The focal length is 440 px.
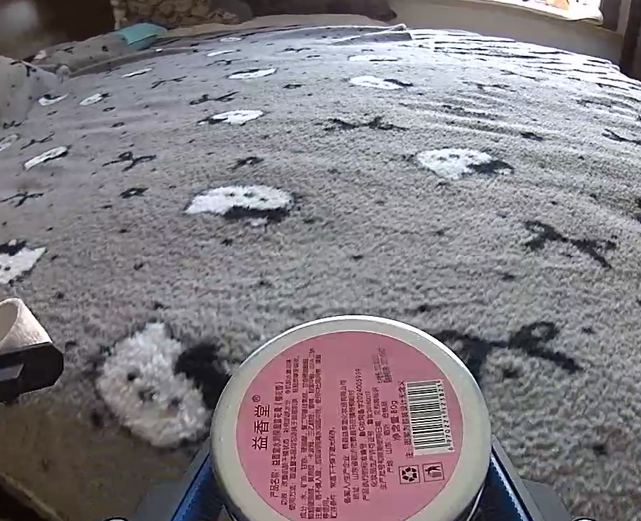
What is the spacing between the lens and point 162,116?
0.627 metres

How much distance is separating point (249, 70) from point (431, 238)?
0.641 m

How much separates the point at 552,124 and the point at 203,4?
158.6 centimetres

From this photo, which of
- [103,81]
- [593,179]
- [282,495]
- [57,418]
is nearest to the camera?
[282,495]

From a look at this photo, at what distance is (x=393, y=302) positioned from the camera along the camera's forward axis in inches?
10.07

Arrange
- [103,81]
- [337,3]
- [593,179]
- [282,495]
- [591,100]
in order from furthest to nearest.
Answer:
[337,3] → [103,81] → [591,100] → [593,179] → [282,495]

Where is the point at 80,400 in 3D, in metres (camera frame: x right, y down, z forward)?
(-0.147, 0.078, 0.224)

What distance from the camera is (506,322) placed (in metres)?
0.235

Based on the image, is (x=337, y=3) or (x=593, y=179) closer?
(x=593, y=179)

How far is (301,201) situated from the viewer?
367 millimetres

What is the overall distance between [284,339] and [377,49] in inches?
35.98

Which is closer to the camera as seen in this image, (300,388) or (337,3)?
(300,388)

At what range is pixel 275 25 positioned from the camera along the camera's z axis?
141.3cm

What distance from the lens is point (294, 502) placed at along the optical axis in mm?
81

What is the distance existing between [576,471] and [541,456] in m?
0.019

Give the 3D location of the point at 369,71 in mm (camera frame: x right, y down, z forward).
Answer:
(79, -328, 697)

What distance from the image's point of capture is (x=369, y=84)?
63.7 centimetres

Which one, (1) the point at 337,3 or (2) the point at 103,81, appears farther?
(1) the point at 337,3

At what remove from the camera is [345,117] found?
1.712 feet

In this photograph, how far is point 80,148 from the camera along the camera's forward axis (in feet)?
1.898

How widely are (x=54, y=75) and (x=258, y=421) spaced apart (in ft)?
4.236

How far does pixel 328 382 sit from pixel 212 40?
4.558 feet

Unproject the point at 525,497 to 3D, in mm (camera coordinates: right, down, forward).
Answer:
(43, 48, 74)
